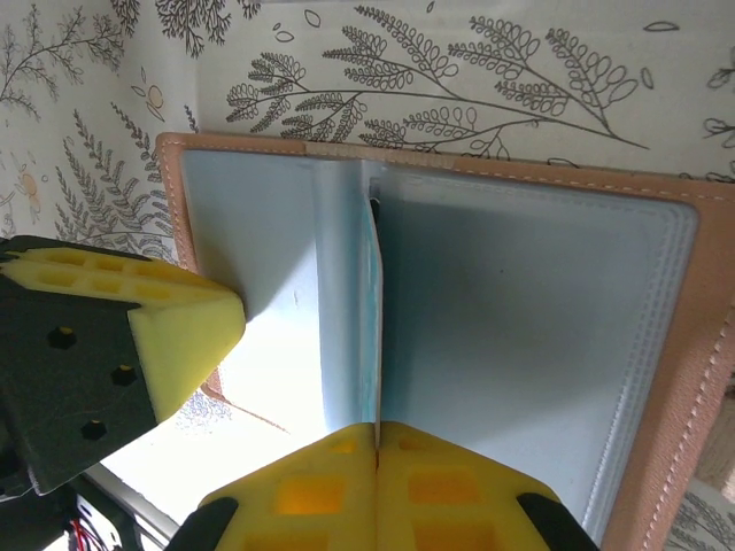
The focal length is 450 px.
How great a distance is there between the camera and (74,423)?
0.376ft

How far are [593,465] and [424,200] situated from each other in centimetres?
7.7

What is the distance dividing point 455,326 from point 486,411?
0.083 ft

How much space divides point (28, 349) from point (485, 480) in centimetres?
10.6

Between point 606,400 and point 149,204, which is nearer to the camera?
point 606,400

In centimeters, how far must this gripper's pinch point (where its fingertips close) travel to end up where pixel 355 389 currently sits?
4.7

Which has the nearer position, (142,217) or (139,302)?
(139,302)

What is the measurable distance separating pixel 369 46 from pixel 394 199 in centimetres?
3.6

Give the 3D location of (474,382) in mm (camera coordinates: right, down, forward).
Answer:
(27, 28, 118)

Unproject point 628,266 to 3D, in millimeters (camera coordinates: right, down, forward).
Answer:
(52, -2, 91)

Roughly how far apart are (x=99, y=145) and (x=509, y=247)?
6.62 inches

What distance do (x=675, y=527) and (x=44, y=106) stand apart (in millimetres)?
267

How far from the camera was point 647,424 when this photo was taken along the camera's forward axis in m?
0.098

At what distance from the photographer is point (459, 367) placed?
11.9 centimetres

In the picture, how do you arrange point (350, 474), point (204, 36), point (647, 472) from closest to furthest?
point (350, 474) < point (647, 472) < point (204, 36)

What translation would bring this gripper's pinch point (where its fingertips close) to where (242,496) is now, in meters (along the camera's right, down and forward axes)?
(-0.019, -0.004, -0.030)

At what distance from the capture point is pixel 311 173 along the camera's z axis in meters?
0.117

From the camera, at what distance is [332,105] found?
0.116m

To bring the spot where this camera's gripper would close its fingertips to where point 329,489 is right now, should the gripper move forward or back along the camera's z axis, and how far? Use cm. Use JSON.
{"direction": "back", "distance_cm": 2.2}

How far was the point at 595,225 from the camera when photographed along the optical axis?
0.091 meters

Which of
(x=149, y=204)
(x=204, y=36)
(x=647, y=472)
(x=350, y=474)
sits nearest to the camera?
(x=350, y=474)

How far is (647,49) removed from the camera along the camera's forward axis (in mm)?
78

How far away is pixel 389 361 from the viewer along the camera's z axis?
0.429 feet

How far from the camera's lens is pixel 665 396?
94 millimetres

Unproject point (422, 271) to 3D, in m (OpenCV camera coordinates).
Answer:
(0.013, -0.001, 0.116)

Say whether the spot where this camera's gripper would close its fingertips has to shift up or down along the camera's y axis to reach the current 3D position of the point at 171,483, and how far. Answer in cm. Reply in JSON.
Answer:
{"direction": "down", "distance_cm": 8.5}
